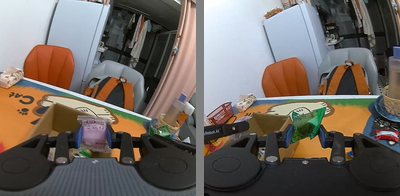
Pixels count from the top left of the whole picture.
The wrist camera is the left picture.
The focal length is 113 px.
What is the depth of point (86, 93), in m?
0.82
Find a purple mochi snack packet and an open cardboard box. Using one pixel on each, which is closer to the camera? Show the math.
Purple mochi snack packet: pixel (94, 132), depth ~ 13.3 cm
Open cardboard box: pixel (59, 116), depth ~ 28.6 cm
Compare the depths: 13.3 < 28.6
Closer: purple mochi snack packet
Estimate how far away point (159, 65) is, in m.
2.22
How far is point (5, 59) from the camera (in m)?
0.58
